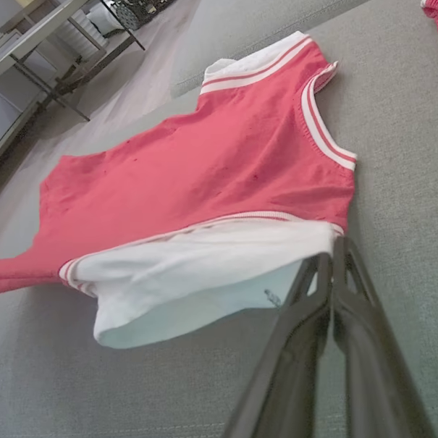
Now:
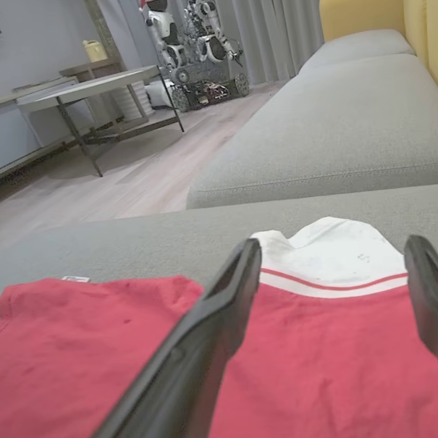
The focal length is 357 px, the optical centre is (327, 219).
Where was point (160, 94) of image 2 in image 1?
[105, 18]
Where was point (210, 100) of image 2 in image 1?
[157, 6]
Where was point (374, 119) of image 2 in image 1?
out of view
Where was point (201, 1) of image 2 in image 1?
out of view
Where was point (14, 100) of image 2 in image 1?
out of view
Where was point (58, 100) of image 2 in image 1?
[13, 57]
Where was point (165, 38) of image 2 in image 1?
out of view
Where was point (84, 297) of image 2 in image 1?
[121, 174]
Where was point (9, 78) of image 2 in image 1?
out of view
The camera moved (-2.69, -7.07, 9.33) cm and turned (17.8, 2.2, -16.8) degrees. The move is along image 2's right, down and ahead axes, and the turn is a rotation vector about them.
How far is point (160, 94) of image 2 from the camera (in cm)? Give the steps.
In image 1: (105, 18)
Lens distortion: too large to triangulate
Estimated depth ~ 339.9 cm
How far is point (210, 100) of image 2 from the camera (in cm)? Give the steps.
In image 1: (157, 6)
Lens distortion: small
Corrected for the turn = (157, 6) rotated by (-17.8, -2.2, 16.8) degrees = (210, 98)
Disparity in y = 98 - 100 = -2 px, too small to triangulate
Estimated depth ~ 321.1 cm
